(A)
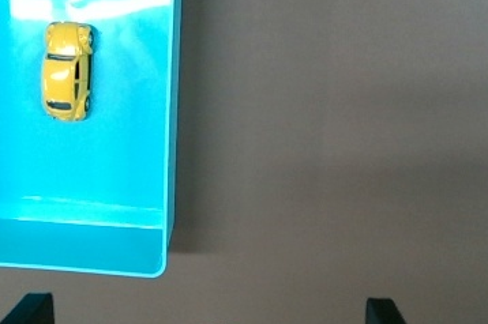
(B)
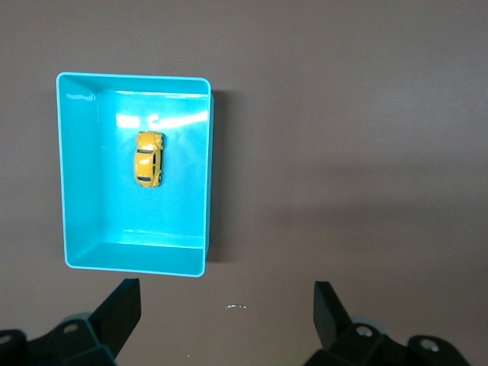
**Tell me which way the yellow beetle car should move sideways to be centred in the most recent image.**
right

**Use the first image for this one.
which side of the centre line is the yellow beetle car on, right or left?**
left

